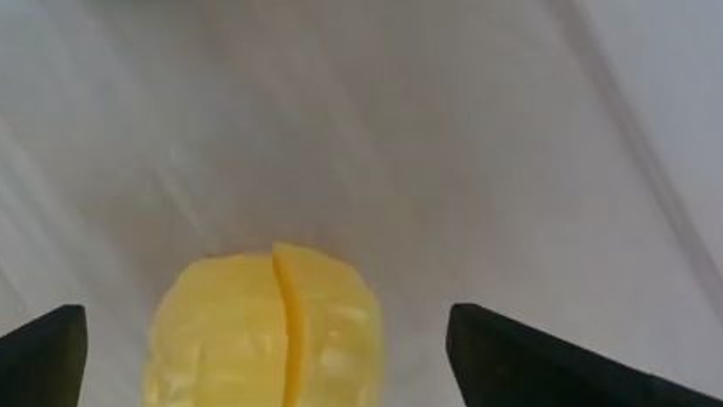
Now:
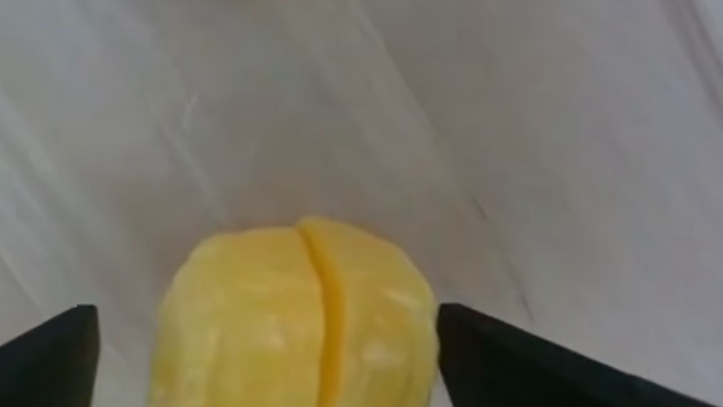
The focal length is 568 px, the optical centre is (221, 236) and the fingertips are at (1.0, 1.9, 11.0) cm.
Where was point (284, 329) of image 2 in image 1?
[255, 342]
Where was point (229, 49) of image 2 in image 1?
[206, 96]
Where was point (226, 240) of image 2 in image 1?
[208, 265]
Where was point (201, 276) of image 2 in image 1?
[187, 299]
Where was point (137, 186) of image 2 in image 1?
[125, 210]
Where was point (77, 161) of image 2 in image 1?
[71, 188]
